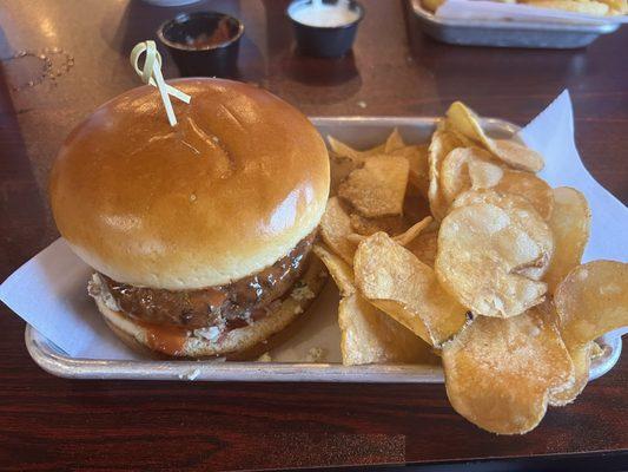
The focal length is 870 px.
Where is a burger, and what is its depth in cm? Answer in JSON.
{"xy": [196, 216], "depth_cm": 35.8}
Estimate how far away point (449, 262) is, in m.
0.37
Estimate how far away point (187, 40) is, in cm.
56.4
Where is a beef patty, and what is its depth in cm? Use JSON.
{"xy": [213, 297], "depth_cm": 38.2}
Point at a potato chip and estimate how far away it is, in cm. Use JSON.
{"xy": [506, 371], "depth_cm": 35.5}
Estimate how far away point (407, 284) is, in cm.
37.6
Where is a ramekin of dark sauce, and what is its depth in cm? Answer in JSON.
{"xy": [203, 43], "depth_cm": 56.5}
